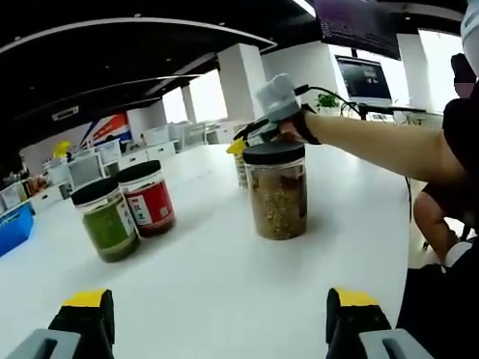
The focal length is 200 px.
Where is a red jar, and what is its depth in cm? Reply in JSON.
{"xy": [142, 183], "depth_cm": 31.6}
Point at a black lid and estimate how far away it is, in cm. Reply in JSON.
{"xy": [273, 152], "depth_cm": 22.7}
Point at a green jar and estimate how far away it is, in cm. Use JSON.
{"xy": [101, 206], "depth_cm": 26.3}
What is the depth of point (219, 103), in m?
5.08
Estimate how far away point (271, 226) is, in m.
0.27
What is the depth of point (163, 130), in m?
2.63
